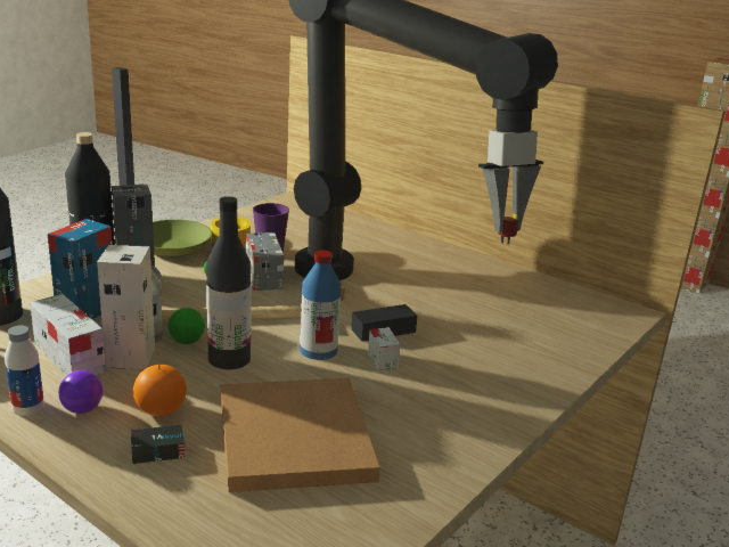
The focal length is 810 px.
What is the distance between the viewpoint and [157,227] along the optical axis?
75.15 inches

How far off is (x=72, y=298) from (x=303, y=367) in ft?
1.50

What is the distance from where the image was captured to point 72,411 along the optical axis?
4.069ft

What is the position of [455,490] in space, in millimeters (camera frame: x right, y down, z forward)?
(128, 308, 1162)

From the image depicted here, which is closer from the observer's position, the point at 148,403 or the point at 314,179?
the point at 148,403

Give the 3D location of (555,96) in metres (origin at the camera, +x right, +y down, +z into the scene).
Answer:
(0.398, -0.370, 1.727)

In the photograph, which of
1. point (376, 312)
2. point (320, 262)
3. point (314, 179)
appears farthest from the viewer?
point (314, 179)

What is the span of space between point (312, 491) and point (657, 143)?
3.242 feet

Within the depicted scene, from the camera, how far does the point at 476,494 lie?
1.16 meters

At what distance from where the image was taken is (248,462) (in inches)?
44.97

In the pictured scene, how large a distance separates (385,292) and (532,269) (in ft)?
1.23

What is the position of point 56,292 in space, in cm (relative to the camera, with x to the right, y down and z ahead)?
(-58.3, 3.6, 151.0)

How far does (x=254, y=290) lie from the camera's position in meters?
1.70

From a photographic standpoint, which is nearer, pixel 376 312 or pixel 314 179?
pixel 376 312

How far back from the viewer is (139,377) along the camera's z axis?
1.25 m

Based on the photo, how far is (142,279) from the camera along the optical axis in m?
1.33

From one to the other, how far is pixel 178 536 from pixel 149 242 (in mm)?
748

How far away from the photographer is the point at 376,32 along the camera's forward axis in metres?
1.51

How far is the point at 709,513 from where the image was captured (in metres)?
2.12

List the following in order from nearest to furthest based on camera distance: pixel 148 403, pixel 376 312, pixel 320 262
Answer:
pixel 148 403, pixel 320 262, pixel 376 312

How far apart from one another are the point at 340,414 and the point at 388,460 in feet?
0.36

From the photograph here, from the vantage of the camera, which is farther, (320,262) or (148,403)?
(320,262)

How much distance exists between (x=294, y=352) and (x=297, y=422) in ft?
0.84
